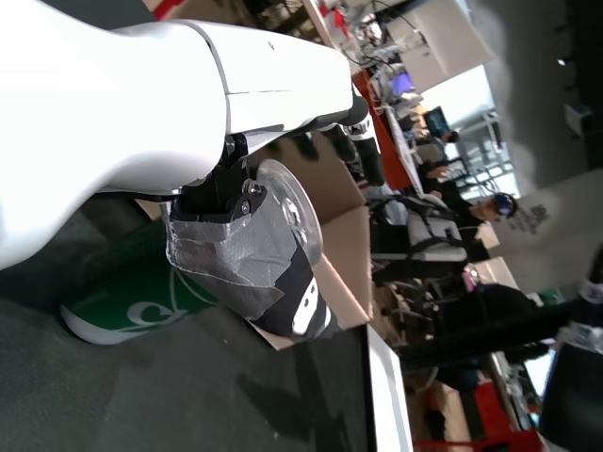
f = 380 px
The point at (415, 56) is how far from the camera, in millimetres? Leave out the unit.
1655
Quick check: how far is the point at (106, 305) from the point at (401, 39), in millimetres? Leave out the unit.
1805
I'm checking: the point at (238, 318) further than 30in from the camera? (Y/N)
N
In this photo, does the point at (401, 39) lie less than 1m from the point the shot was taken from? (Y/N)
N
